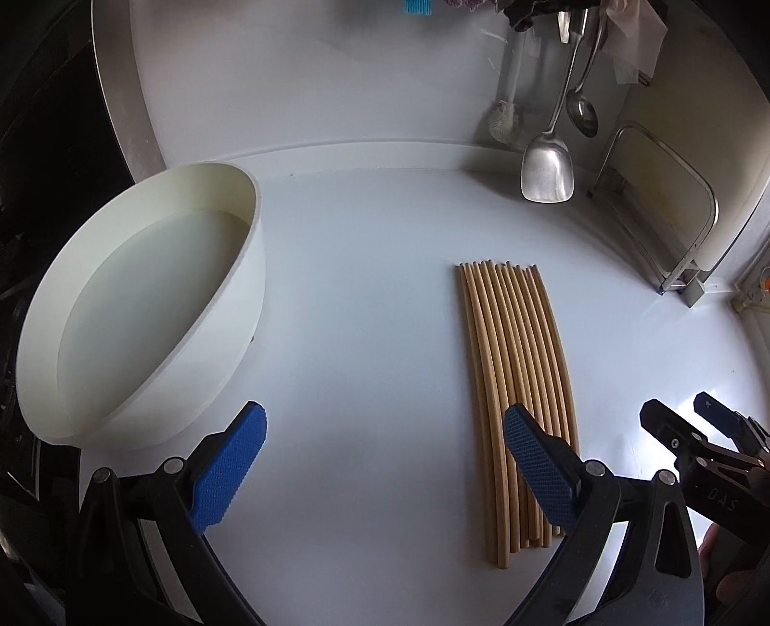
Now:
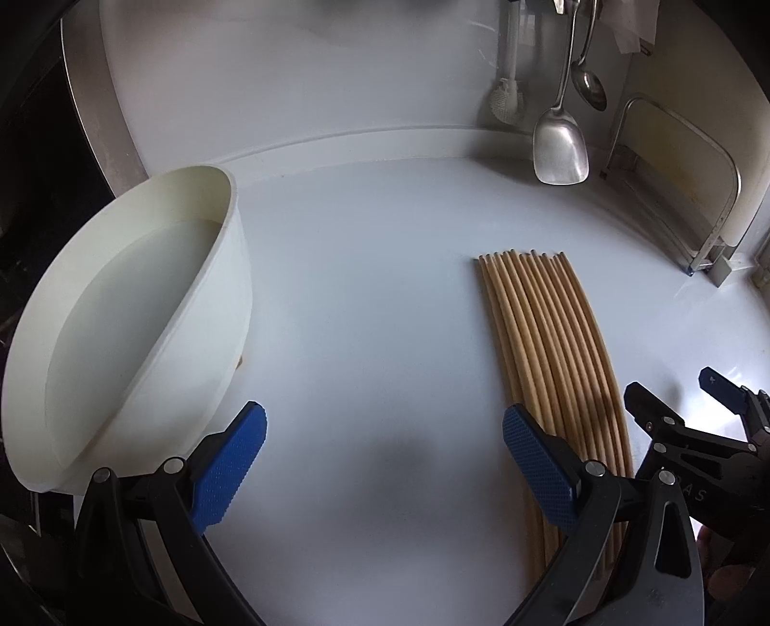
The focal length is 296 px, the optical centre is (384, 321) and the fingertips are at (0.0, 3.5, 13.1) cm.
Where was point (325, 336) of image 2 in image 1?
[322, 332]
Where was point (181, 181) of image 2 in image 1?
[202, 175]
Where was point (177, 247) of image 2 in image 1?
[193, 234]
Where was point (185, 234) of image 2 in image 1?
[201, 222]
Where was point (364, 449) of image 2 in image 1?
[349, 443]
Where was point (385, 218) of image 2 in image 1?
[382, 224]
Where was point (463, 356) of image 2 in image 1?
[439, 358]
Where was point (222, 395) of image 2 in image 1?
[225, 384]
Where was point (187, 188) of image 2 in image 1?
[207, 182]
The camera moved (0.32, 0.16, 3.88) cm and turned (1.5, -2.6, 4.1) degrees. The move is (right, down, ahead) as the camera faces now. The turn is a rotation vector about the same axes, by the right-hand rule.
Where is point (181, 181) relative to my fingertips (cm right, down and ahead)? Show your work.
Match in image 1: (202, 175)
Lens distortion: too large to triangulate
Depth by eye ≈ 20.5 cm
Right of the camera ≈ -18.9 cm
Down from the camera ≈ -13.0 cm
From the fingertips = (right, down, depth) - fingertips = (-18.9, -13.0, 20.5) - (0.0, 3.5, 13.1) = (-18.9, -16.5, 7.4) cm
Between the fingers? no
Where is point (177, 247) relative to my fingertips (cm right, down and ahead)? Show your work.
Match in image 1: (193, 234)
Lens distortion: too large to triangulate
Depth by eye ≈ 21.3 cm
Right of the camera ≈ -18.6 cm
Down from the camera ≈ -6.6 cm
From the fingertips = (right, down, depth) - fingertips = (-18.6, -6.6, 21.3) - (0.0, 3.5, 13.1) = (-18.6, -10.1, 8.2) cm
Between the fingers? no
